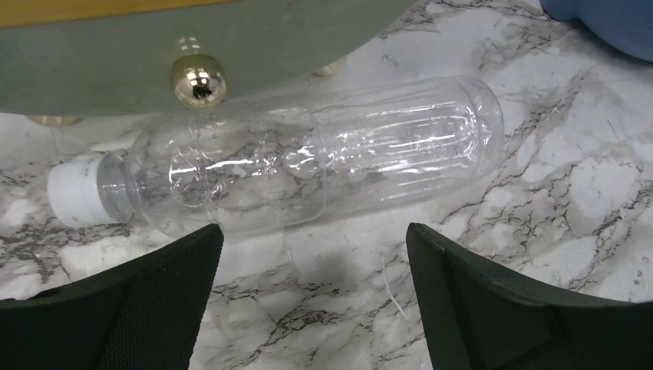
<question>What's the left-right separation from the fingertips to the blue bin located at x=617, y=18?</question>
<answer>Right by 21.5 centimeters</answer>
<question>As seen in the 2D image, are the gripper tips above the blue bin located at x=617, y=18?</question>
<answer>No</answer>
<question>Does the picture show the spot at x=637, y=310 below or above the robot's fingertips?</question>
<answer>Below</answer>
